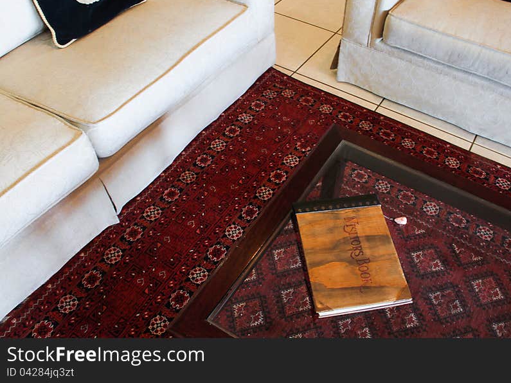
wondering how long the black book spine is
(A) 0.20 m (B) 0.11 m
(A)
Grasp planning: width of the wooden book cover?
(A) 0.32 m (B) 0.20 m
(B)
